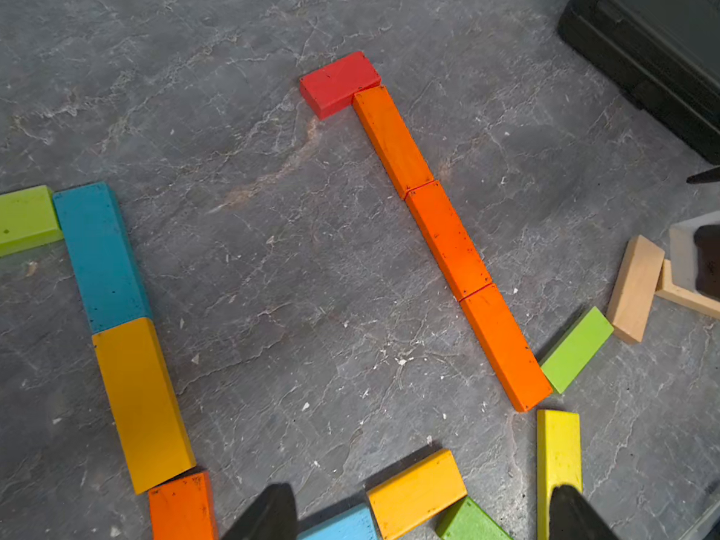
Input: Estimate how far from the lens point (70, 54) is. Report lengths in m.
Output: ~0.331 m
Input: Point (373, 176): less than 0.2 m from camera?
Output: No
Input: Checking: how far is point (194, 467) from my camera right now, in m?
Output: ~0.259 m
